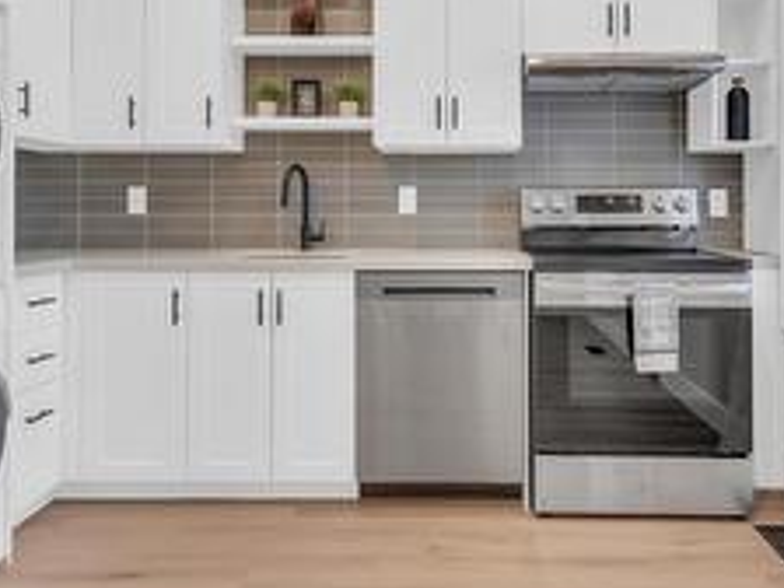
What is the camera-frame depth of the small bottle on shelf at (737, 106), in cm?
360.7
